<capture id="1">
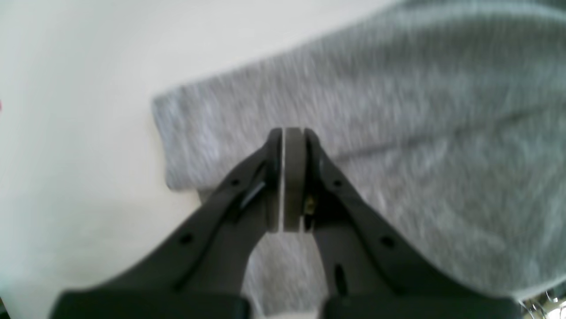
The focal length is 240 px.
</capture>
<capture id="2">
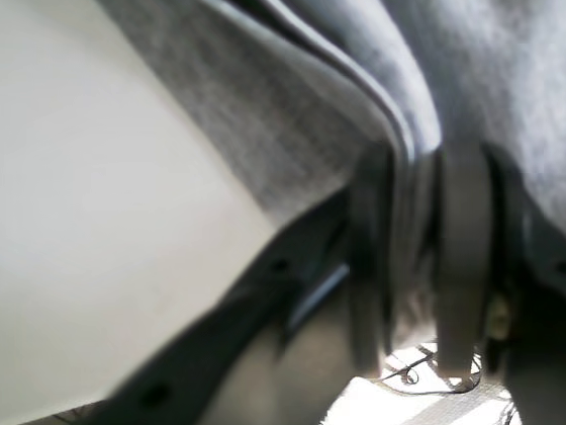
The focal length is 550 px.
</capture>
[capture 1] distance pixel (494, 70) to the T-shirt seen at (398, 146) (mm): 74
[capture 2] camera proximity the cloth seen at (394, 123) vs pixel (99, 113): cloth seen at (394, 123)
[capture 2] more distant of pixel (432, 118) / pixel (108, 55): pixel (108, 55)
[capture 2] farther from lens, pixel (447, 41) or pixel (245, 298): pixel (447, 41)
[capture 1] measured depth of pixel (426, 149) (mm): 162
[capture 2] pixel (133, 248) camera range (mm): 145
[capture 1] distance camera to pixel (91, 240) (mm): 269
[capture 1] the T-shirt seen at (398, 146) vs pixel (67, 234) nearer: T-shirt seen at (398, 146)
